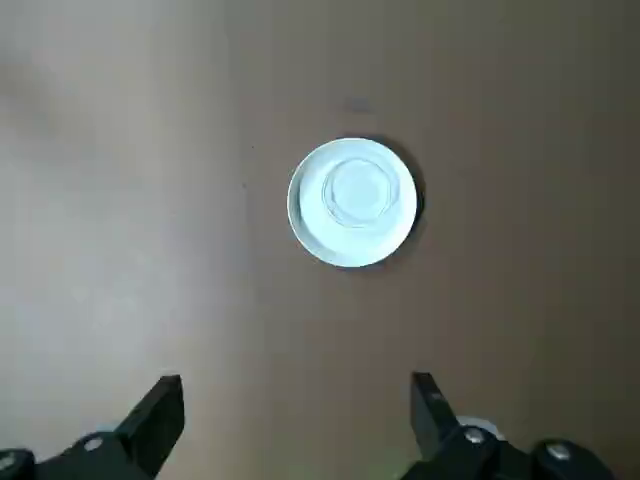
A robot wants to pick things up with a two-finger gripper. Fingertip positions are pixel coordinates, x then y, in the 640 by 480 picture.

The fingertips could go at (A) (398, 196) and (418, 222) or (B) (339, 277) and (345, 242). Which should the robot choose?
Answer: B

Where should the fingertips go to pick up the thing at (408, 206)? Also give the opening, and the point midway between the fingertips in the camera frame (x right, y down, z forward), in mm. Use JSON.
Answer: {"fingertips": [[393, 186], [417, 177]], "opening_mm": 36, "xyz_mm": [121, -86, 556]}

